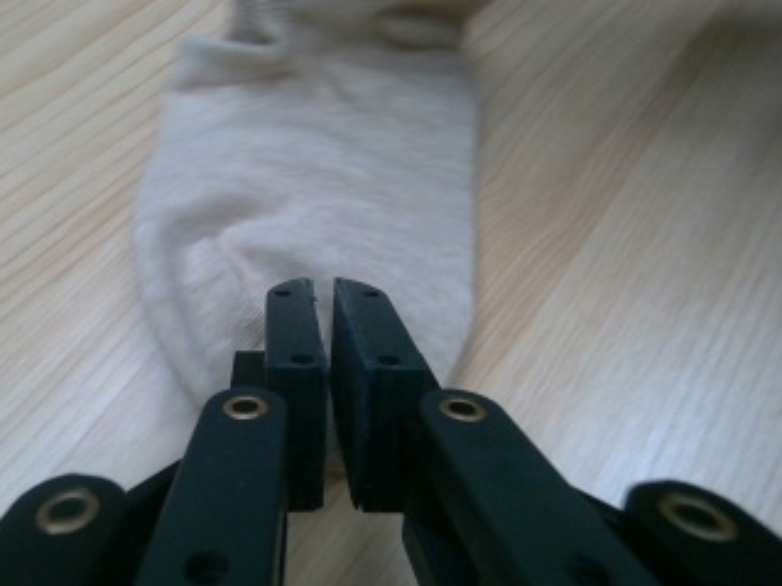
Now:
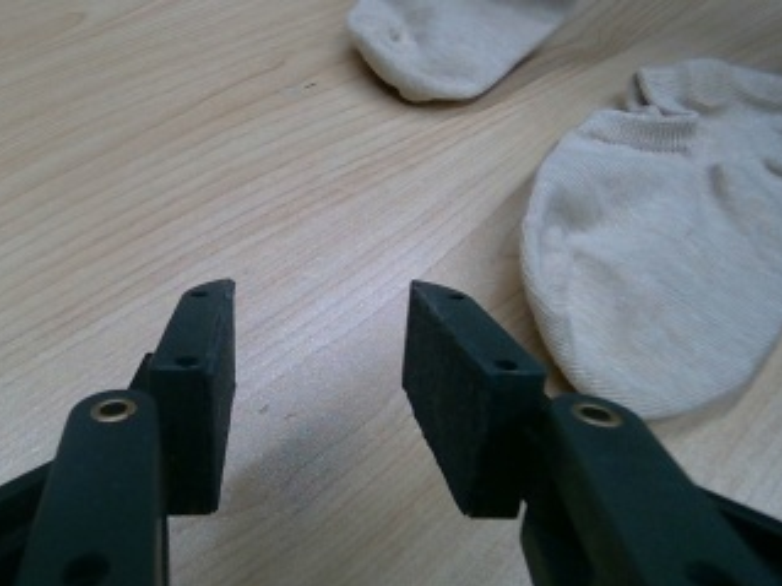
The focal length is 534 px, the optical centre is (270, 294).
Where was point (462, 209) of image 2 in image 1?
[122, 340]
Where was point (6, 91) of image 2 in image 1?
out of view
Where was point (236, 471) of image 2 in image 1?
out of view
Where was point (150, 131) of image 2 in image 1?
out of view
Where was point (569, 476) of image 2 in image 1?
on the gripper
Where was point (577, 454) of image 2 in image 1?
on the gripper
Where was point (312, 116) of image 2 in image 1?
out of view
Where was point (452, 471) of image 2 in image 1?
on the gripper
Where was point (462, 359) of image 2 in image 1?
on the gripper
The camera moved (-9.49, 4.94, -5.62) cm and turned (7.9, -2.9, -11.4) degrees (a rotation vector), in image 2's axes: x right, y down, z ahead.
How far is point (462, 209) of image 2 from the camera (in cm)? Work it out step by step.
Match in image 1: (122, 340)
Lens distortion: small
With the camera's turn undone = (122, 340) rotated by (-7.9, 2.9, 11.4) degrees = (135, 386)
Shift in x = 135 - 462 = -327 px
Pixels from centre = 135 - 270 = -135 px
Depth = (focal length * move right - pixels from centre * move ahead) / shift = (534 * (-9.49) - (-135) * (-5.62)) / (-327) = (-5067.66 - 758.7) / (-327) = -5826.36 / (-327) = 17.8 cm
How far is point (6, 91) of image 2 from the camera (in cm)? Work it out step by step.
Match in image 1: out of view, so can't triangulate
Estimated depth: about 21.5 cm
